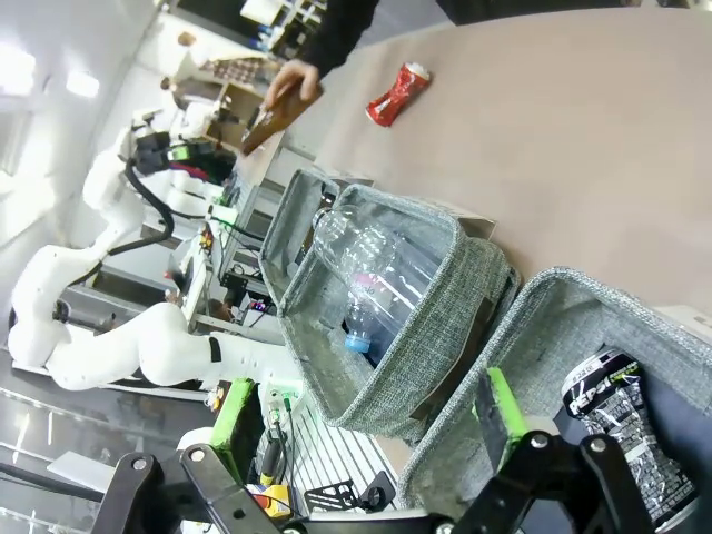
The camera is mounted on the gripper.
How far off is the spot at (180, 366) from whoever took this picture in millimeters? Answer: 794mm
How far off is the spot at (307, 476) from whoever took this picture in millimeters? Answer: 819mm
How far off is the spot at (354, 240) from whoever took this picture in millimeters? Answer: 596mm
